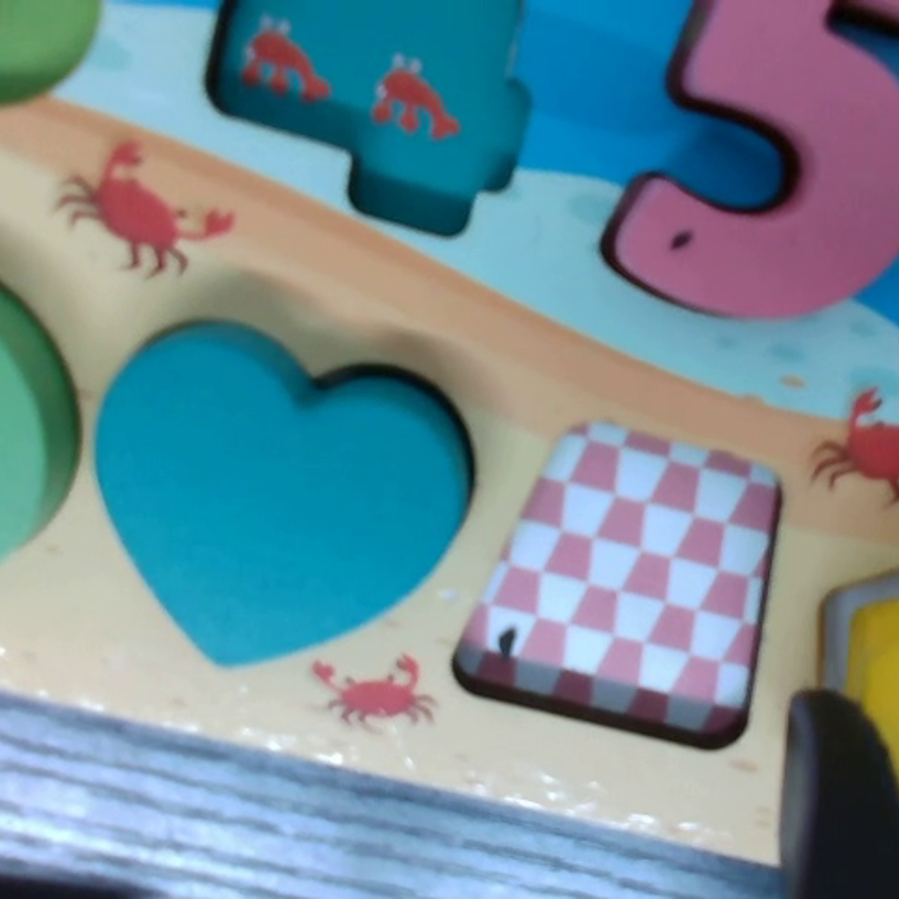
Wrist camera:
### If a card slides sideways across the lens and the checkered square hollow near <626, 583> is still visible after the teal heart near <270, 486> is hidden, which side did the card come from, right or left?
Left

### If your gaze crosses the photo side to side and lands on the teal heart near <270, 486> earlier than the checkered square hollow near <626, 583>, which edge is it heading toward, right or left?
Right

